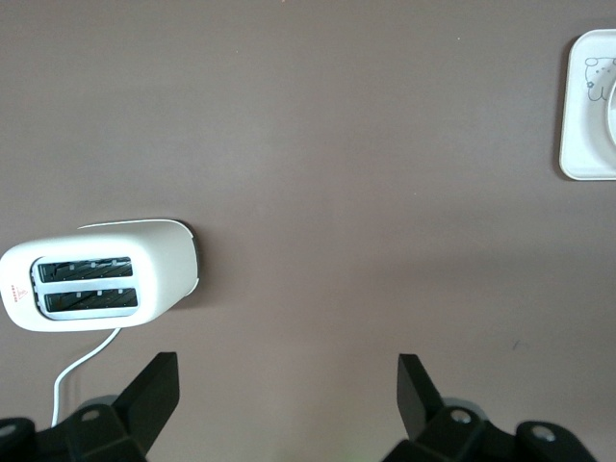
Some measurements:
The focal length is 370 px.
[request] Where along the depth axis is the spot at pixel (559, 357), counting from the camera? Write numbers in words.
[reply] Sixty-four centimetres
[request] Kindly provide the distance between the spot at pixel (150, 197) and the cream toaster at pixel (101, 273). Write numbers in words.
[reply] Seventeen centimetres
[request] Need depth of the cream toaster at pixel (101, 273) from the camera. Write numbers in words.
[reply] Fifty centimetres
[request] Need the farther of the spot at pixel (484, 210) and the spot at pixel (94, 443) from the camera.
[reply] The spot at pixel (484, 210)
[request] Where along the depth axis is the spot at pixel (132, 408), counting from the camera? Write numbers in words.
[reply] Eleven centimetres
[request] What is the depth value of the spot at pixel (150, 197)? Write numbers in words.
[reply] Sixty-two centimetres
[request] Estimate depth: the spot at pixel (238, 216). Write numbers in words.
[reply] Sixty-two centimetres
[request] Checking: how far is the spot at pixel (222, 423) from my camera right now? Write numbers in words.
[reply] Sixty-eight centimetres
